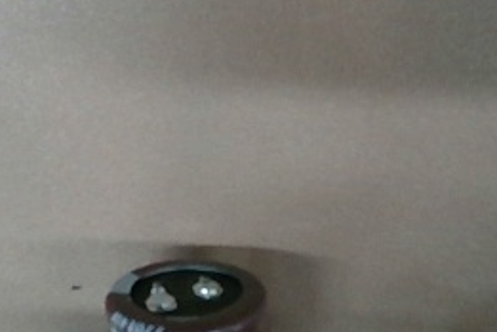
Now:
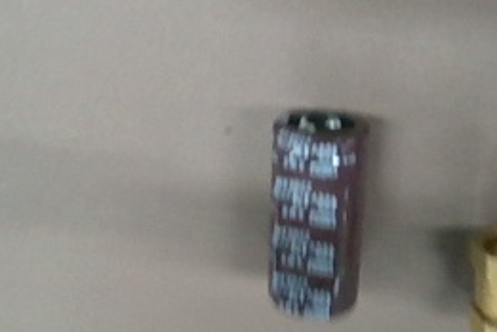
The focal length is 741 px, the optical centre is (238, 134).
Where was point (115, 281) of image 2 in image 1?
out of view
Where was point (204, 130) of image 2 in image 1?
[42, 284]
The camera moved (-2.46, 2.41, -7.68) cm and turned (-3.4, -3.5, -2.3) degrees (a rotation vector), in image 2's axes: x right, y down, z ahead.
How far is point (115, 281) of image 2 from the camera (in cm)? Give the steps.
Match in image 1: out of view, so can't triangulate
Depth ≈ 27.6 cm
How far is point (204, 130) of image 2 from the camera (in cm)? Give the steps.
Match in image 1: (42, 284)
Lens distortion: small
Corrected for the turn = (42, 284) rotated by (3.4, 3.5, 2.3) degrees = (87, 230)
Disparity in x = 87 − 204 = -117 px
Pixels from centre = 87 − 238 = -151 px
Depth = (focal length × move right − pixels from centre × move ahead) ÷ disparity = (741 × (-2.46) − (-151) × (-7.68)) ÷ (-117) = (-1822.86 − 1159.68) ÷ (-117) = -2982.54 ÷ (-117) = 25.5 cm
